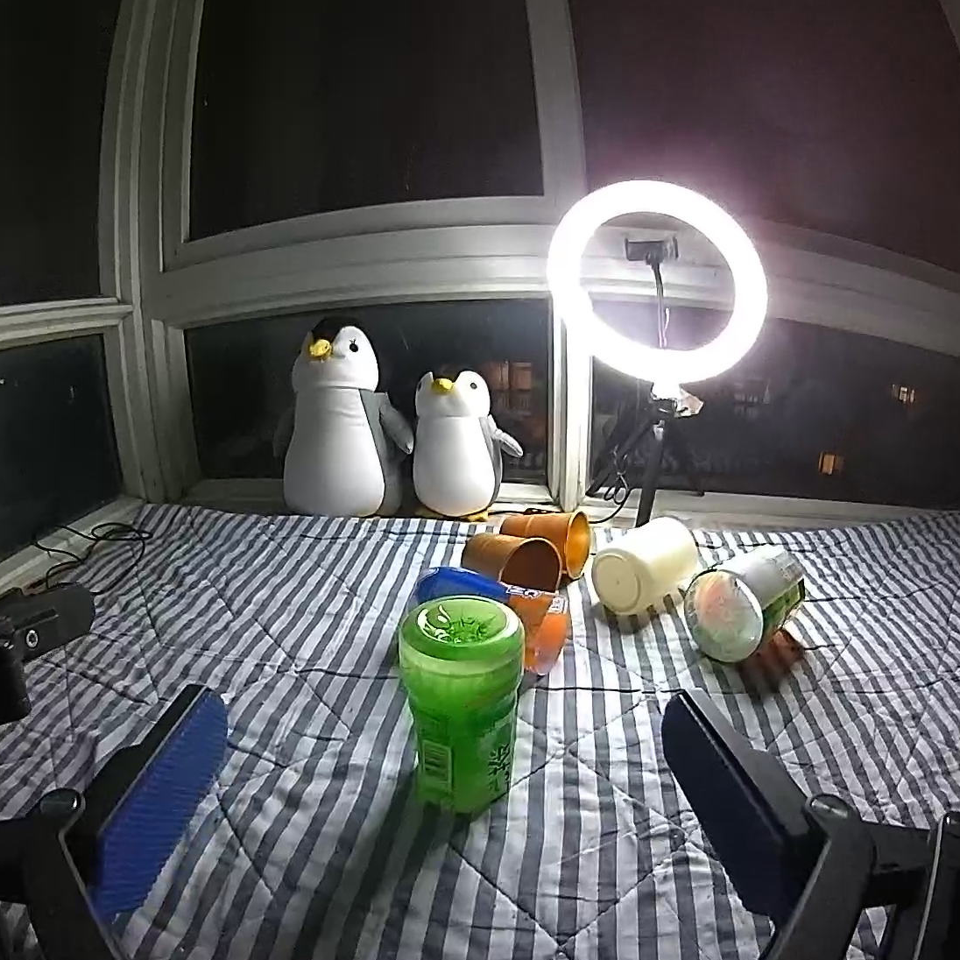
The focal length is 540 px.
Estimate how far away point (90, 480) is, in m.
0.82
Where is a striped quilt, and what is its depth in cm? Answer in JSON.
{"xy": [320, 919], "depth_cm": 22.8}
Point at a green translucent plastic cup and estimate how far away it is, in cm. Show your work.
Position in the image: (462, 646)
Edges: (409, 704), (516, 704)
Span in the image = 516 - 409 = 107 px
True span ≈ 5.8 cm
Distance = focal length × true span / span in the image = 540 × 5.8 / 107 = 29.3 cm
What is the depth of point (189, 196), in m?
0.74
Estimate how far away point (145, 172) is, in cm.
70.6
